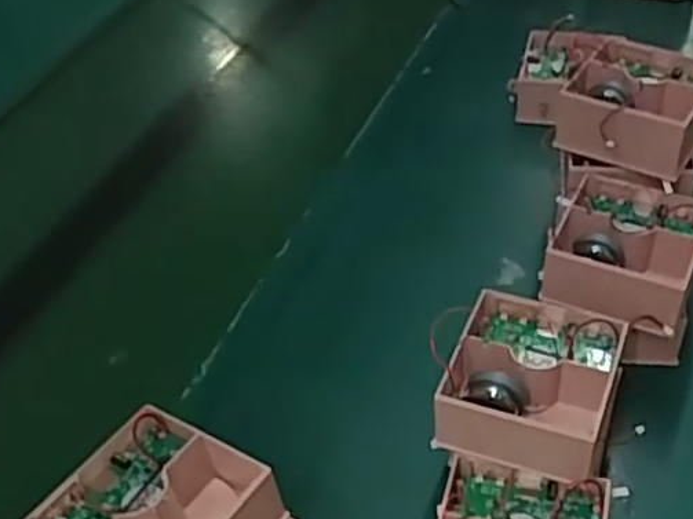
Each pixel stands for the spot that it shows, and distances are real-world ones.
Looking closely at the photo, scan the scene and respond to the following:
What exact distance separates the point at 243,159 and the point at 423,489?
1.513 ft

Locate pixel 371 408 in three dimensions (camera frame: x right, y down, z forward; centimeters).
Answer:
(1.9, 11.5, 66.5)

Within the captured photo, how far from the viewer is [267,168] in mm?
944

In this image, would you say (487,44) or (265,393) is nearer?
(265,393)

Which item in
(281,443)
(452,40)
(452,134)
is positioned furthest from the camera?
(452,40)

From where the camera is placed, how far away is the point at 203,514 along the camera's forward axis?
1.682 feet

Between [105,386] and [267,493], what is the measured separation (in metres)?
0.249

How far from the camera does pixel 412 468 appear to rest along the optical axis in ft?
2.038

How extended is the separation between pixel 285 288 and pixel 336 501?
0.696ft

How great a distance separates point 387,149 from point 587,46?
232 millimetres

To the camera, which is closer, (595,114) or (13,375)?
(595,114)

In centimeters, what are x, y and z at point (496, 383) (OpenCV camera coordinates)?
(9.2, 7.6, 52.4)

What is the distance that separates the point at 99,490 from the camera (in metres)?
0.511

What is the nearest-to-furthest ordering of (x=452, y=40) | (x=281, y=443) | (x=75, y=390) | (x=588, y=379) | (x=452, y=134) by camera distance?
(x=588, y=379) → (x=281, y=443) → (x=75, y=390) → (x=452, y=134) → (x=452, y=40)

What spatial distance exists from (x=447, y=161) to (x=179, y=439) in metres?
0.438

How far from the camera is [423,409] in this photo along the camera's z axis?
0.662 m

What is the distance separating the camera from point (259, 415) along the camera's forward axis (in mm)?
645

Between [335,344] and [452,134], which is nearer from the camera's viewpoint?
[335,344]

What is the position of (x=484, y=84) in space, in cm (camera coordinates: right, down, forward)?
(14.9, -18.7, 93.6)

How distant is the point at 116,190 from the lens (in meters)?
0.868

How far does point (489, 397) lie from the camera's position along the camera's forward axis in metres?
0.521

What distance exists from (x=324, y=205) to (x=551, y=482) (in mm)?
377

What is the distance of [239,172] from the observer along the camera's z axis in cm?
93.4
